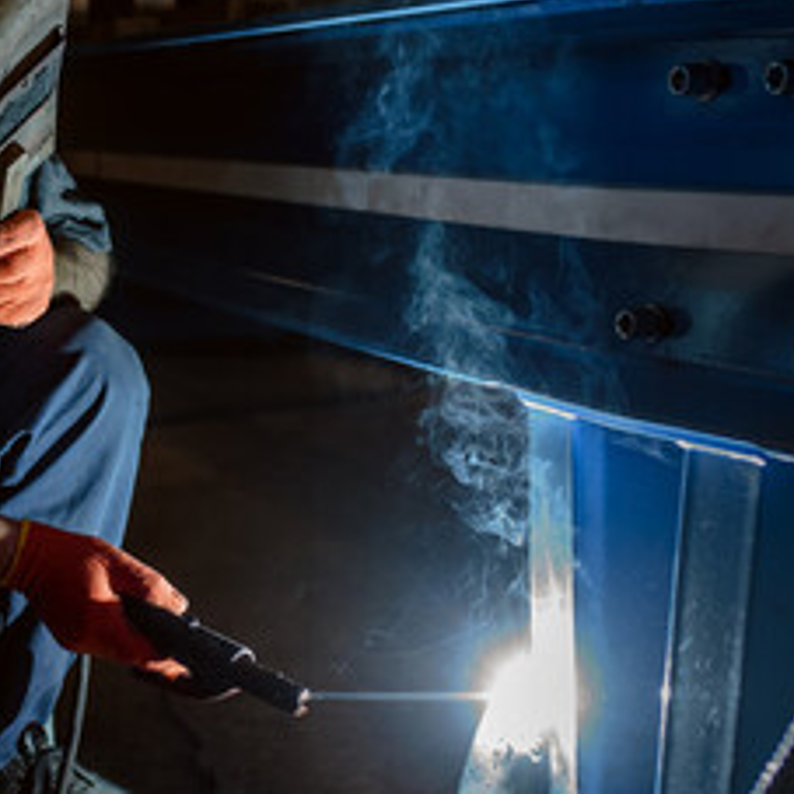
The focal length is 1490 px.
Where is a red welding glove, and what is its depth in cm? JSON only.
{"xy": [92, 596], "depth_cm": 134.5}
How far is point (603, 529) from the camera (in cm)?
129.7
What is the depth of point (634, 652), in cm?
129.1
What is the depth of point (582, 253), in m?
1.265
